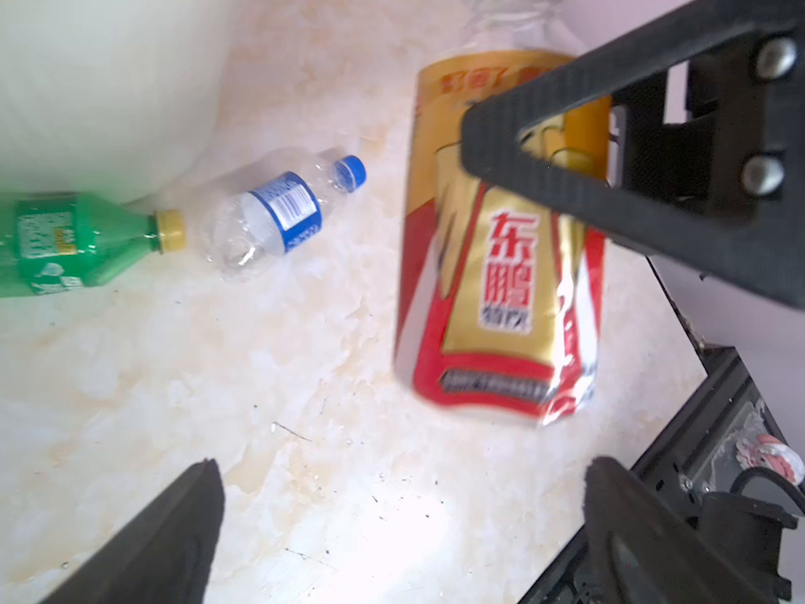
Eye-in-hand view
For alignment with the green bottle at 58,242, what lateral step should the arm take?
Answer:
21.3 cm to the left
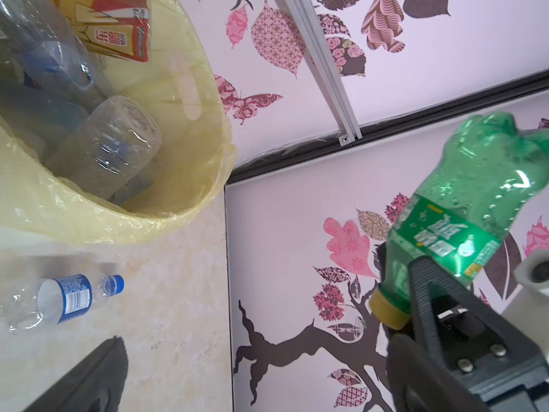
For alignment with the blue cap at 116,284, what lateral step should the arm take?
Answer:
22.6 cm to the left
